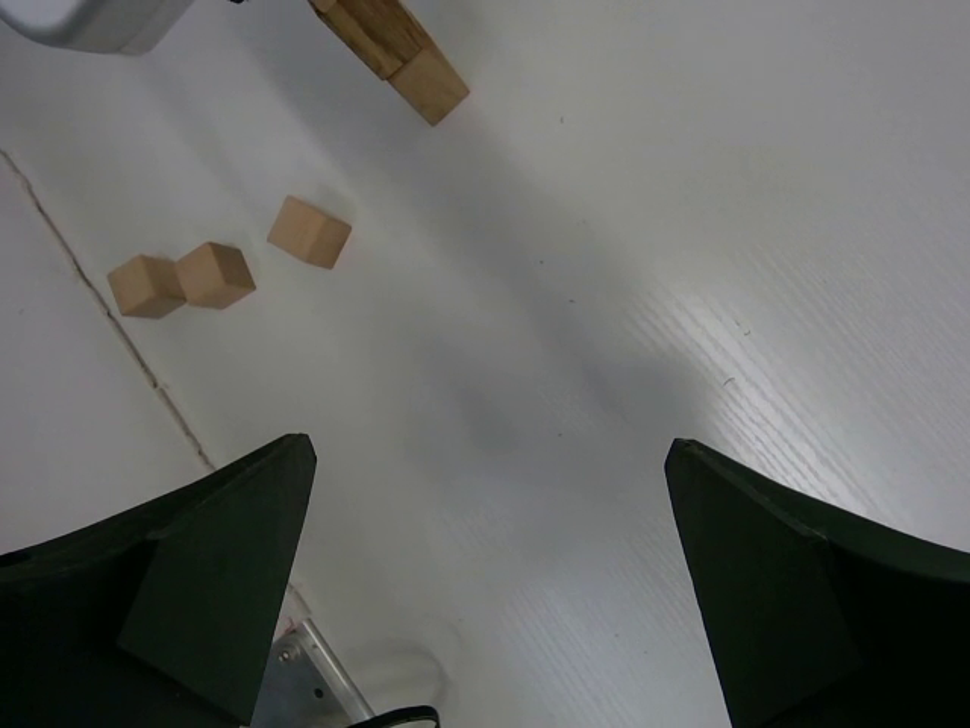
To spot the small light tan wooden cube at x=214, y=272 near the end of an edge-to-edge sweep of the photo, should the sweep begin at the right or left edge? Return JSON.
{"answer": "right"}

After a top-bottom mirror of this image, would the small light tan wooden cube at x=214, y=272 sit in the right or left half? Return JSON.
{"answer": "left"}

